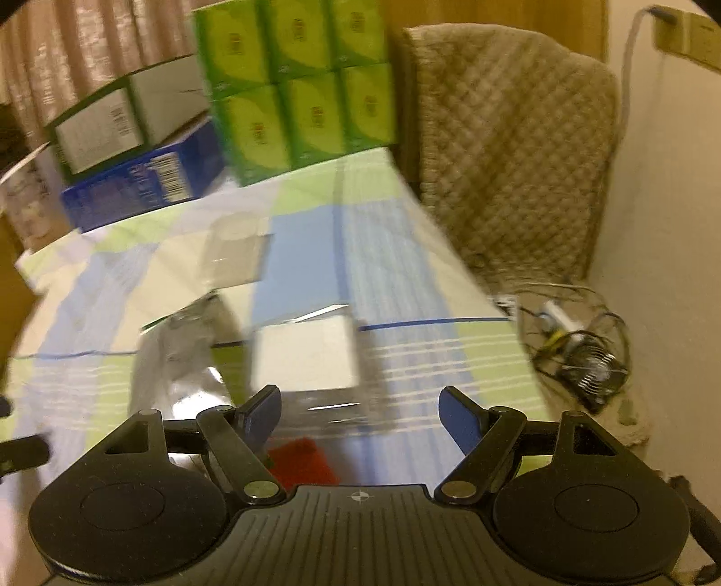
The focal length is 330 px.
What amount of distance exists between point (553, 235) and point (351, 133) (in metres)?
0.456

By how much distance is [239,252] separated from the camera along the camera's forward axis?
0.313m

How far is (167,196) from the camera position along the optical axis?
1.357ft

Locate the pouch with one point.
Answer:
(180, 361)

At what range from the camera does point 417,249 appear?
0.941 ft

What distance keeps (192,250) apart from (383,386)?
260mm

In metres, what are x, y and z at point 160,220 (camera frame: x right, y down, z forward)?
(-0.280, -0.128, 0.400)

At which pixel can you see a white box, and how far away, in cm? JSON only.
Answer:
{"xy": [307, 352], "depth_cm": 19.1}

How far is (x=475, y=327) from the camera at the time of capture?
0.228 m

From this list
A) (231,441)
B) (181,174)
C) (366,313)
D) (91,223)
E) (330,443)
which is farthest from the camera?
(91,223)

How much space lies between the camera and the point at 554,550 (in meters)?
0.036

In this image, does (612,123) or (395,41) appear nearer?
(395,41)

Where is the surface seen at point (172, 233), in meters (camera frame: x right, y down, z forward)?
(-0.234, -0.098, 0.365)

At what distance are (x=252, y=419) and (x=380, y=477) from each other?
9.8 cm

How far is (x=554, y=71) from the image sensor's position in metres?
0.392

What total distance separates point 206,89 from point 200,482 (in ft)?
1.455

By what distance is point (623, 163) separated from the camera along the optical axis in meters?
0.455

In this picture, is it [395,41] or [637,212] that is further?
[637,212]

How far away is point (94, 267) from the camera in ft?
1.140
